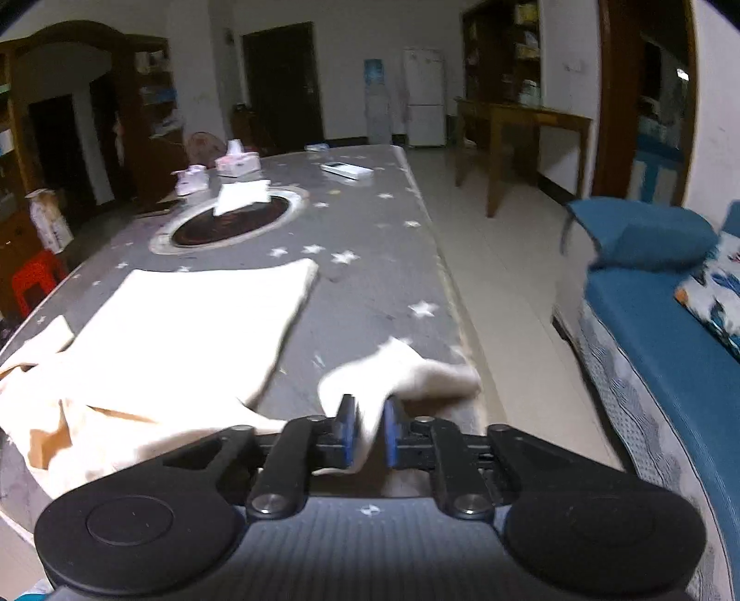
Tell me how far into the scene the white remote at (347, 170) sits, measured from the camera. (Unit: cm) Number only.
70.4
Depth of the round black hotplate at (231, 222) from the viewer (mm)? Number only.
562
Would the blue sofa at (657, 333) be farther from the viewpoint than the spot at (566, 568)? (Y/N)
Y.
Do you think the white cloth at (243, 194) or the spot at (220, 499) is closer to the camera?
spot at (220, 499)
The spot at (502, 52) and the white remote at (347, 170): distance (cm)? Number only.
362.9
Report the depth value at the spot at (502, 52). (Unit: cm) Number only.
271.5
